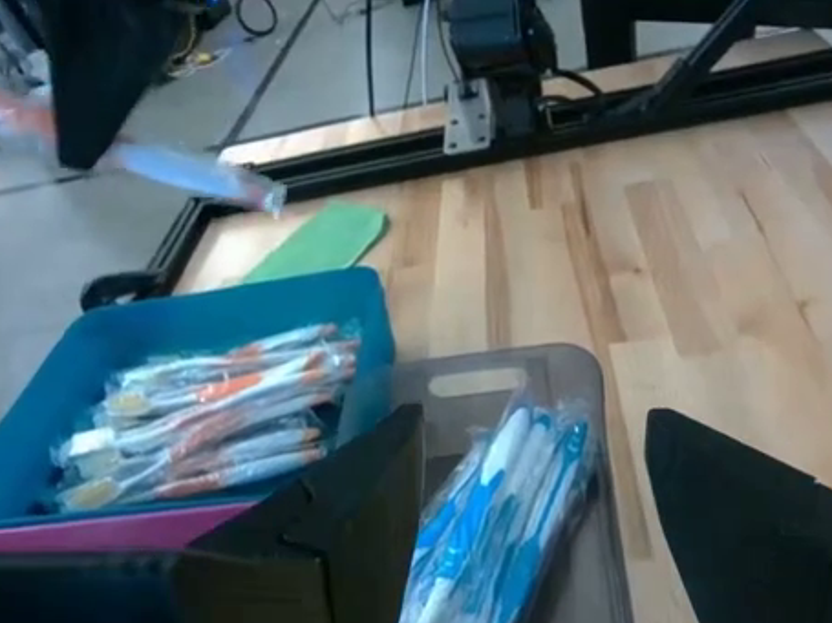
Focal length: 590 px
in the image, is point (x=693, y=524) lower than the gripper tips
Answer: Yes.
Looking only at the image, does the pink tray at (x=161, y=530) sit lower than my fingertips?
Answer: Yes.
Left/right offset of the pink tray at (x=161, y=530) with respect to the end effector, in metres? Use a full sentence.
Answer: The lateral move that lines the hand up with the pink tray at (x=161, y=530) is 0.183 m to the left.
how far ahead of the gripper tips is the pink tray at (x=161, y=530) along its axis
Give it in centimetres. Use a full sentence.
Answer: Counting only the direction the gripper points, the pink tray at (x=161, y=530) is ahead of the jaw tips by 16.2 cm.
